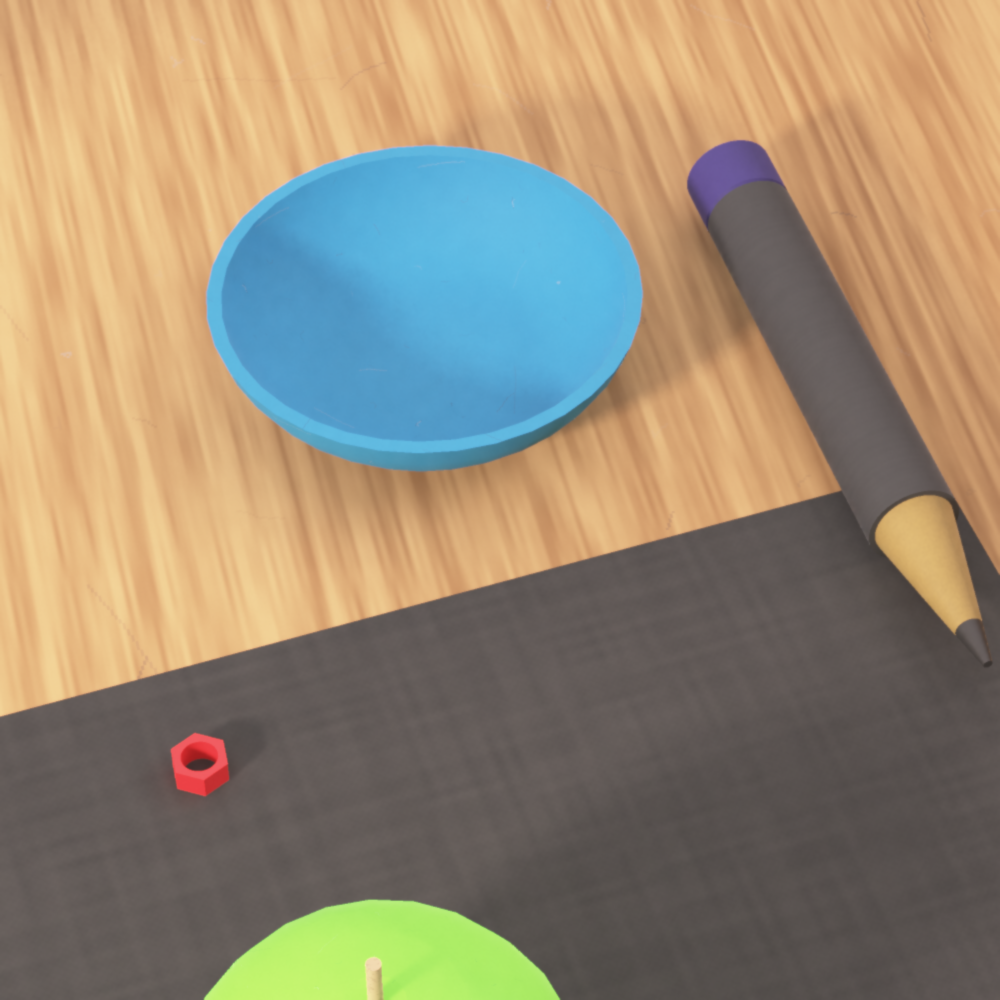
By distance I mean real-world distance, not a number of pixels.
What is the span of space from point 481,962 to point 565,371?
0.187 metres

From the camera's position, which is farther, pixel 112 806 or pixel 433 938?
pixel 112 806

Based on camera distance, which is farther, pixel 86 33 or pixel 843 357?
pixel 86 33

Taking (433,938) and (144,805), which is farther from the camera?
(144,805)

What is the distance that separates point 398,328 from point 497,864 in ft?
0.442

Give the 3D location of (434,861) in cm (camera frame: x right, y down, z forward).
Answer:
(-1.2, 6.6, 63.7)

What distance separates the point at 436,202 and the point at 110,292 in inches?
2.79

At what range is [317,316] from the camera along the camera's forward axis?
724 mm

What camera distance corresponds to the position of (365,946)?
551 mm

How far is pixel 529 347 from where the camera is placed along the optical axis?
71.9cm

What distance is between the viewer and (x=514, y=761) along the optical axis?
65.2 centimetres

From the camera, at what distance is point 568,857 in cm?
63.7

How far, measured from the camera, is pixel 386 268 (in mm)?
732

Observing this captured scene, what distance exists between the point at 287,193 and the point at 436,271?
3.6 centimetres

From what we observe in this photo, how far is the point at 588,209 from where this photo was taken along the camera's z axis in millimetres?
717

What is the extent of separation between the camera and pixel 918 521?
2.195 ft

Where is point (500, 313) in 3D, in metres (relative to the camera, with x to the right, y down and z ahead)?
(0.000, -0.039, 0.725)

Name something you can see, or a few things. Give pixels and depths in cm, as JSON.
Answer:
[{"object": "marker", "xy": [837, 380], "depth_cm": 69.2}, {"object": "nut", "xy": [200, 751], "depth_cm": 65.2}]
